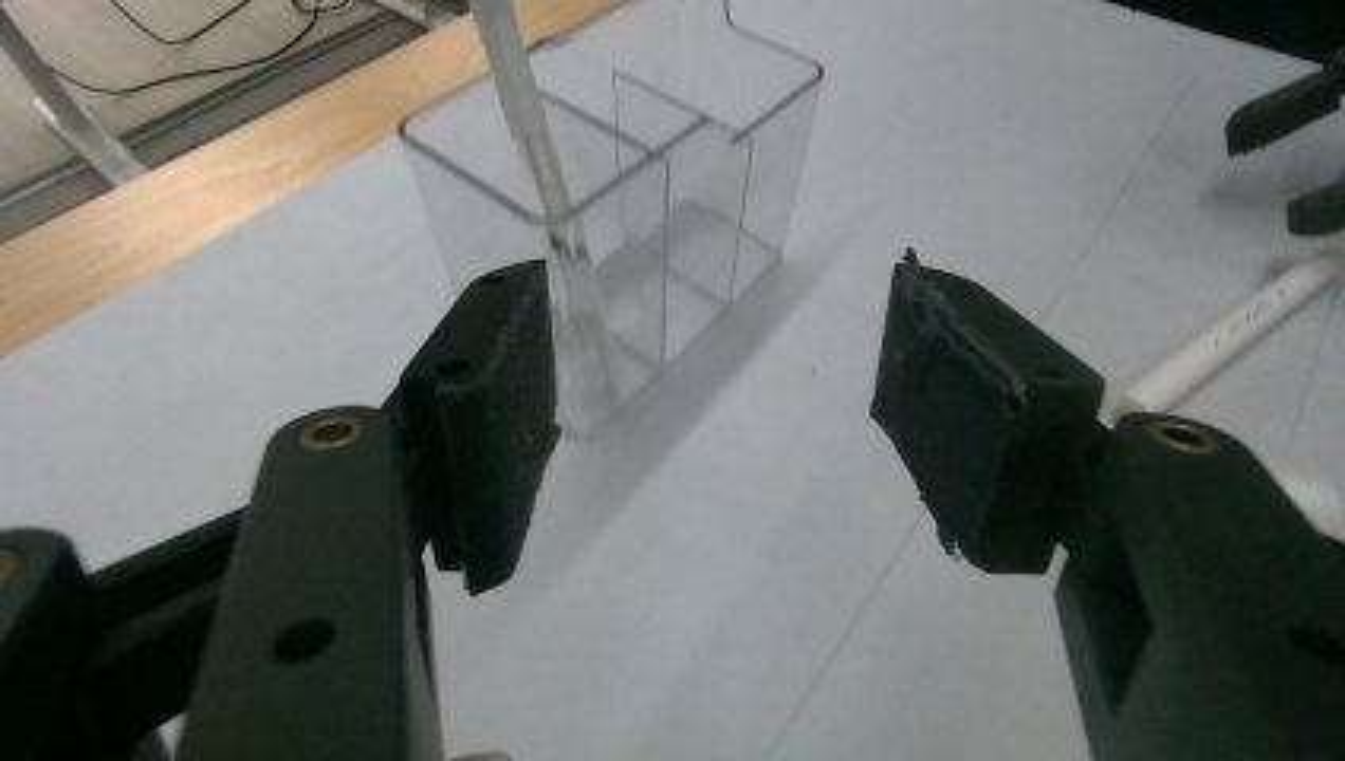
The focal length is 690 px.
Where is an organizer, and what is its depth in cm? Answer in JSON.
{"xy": [674, 191], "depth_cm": 19.2}
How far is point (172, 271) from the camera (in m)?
0.284
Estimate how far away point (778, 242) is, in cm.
27.9
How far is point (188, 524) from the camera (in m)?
0.220
